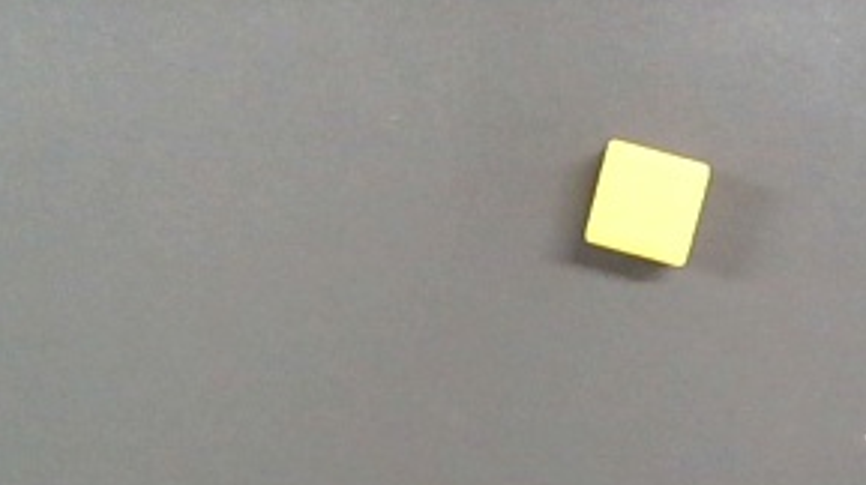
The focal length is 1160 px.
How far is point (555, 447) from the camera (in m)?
0.622
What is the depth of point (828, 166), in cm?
59.6
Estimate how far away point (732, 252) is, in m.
0.604
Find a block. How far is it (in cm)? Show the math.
Pixel: (645, 211)
Endpoints: (634, 254), (661, 150)
Size in the image = sqrt((661 - 634)^2 + (254 - 150)^2) = 107 px
Physical size ≈ 5.1 cm
Depth = focal length * physical size / size in the image = 1160 * 5.1 / 107 = 55.3 cm
